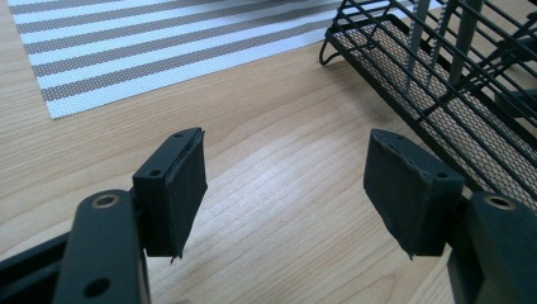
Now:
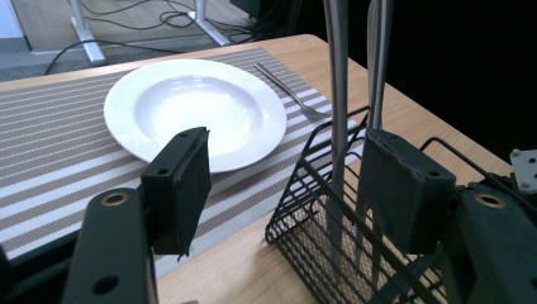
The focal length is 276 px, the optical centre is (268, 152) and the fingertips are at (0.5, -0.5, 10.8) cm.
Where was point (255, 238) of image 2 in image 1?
[306, 59]
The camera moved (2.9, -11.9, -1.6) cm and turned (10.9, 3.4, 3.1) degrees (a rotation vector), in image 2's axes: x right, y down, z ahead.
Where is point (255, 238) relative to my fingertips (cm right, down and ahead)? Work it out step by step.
In image 1: (306, 59)
Lens distortion: small
Without the rotation = (306, 59) rotated by (-10.9, -3.4, -3.1) degrees = (285, 114)
Shift in y = 114 − 238 = -124 px
Pixels from centre = 114 − 152 = -38 px
Depth = (focal length × move down − pixels from centre × move ahead) ÷ shift = (276 × (-11.9) − (-38) × (-1.6)) ÷ (-124) = (-3284.4 − 60.8) ÷ (-124) = -3345.2 ÷ (-124) = 27.0 cm
Right of the camera = (x − centre x) × depth ÷ focal length = (255 − 268) × 27.0 ÷ 276 = -1.3 cm
Down from the camera = (y − centre y) × depth ÷ focal length = (238 − 152) × 27.0 ÷ 276 = 8.4 cm
Offset = (right, down, depth) − fingertips = (-1.3, 8.4, 27.0) − (0.5, -0.5, 10.8) = (-1.8, 8.9, 16.2) cm
If I closed now, would that point be between the fingertips? no
